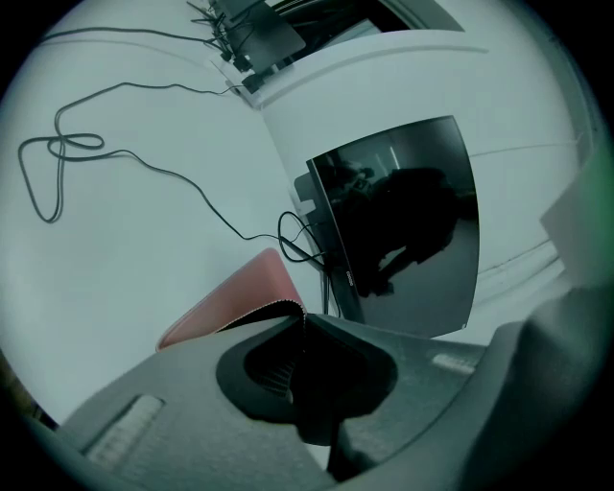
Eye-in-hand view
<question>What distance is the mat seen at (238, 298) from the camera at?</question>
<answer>It's 18.5 centimeters away.</answer>
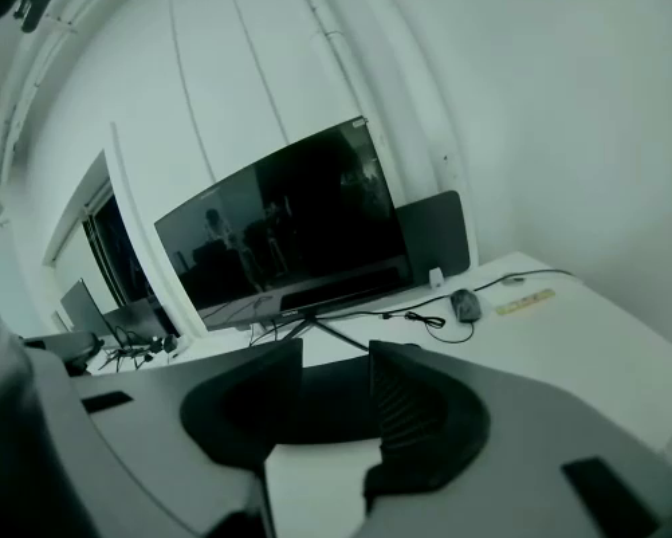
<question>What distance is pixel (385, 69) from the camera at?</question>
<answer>It's 43.4 centimeters away.</answer>
